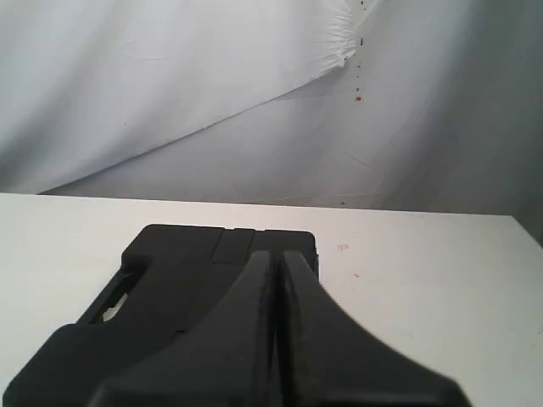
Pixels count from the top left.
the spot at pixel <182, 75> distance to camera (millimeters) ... 900
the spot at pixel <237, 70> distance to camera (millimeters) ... 890
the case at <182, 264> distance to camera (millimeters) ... 440
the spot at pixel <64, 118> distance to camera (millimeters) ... 952
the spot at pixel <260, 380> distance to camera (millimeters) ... 56
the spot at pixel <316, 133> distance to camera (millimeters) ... 942
